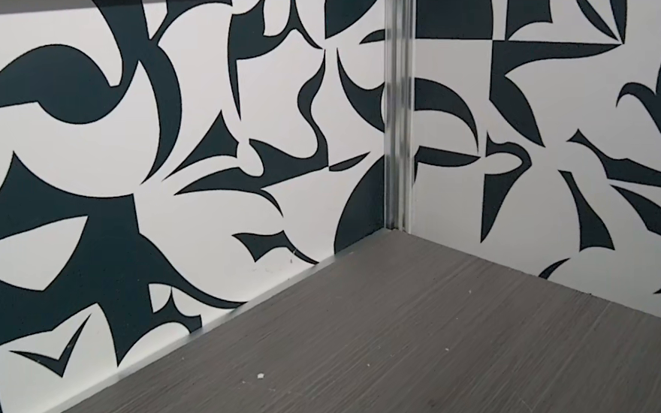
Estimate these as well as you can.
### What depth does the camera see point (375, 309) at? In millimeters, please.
Approx. 686 mm

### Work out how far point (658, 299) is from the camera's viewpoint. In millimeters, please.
Approx. 747 mm

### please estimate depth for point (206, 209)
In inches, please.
Approx. 24.7 in

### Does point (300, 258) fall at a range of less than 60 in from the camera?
Yes

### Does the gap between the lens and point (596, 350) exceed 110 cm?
No

